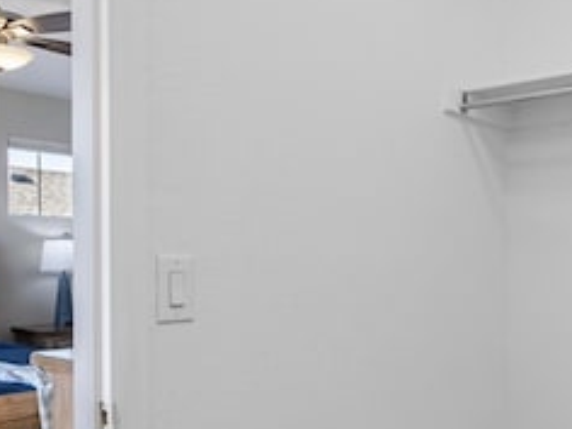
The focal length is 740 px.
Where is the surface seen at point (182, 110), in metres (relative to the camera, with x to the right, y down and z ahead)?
(-0.18, -0.19, 1.44)

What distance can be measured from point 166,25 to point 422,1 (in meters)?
0.85

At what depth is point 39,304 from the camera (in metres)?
5.81

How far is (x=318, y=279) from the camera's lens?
1.66 meters

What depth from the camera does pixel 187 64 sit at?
1453mm

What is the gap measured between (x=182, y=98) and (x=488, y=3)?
3.97 ft

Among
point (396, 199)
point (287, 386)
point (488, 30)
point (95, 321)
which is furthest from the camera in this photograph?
point (488, 30)

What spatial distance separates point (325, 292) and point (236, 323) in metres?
0.27

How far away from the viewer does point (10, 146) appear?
18.7 feet

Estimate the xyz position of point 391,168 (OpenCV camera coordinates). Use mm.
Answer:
(272, -112, 1865)

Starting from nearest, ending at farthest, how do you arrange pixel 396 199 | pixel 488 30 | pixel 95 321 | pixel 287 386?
pixel 95 321, pixel 287 386, pixel 396 199, pixel 488 30

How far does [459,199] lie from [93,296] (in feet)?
3.76

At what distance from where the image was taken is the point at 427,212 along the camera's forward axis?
77.3 inches

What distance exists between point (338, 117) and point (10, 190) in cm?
444

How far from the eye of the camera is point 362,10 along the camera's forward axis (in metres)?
1.82

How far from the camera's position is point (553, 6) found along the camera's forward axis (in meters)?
2.21

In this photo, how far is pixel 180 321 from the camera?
1389 mm

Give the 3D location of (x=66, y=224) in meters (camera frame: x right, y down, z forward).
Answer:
(-1.65, 0.10, 6.10)

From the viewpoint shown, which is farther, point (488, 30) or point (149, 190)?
point (488, 30)

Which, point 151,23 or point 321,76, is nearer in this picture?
point 151,23

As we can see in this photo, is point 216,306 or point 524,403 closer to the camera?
point 216,306

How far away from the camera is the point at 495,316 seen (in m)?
2.20

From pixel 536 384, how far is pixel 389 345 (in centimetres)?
64
